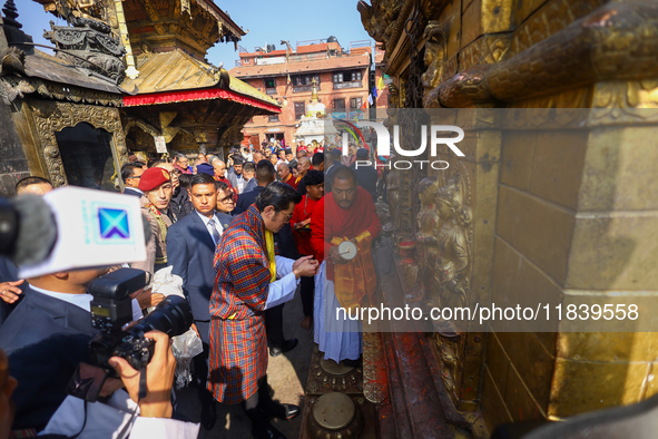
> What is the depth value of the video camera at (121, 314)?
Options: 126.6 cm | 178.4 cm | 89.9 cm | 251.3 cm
89.9 cm
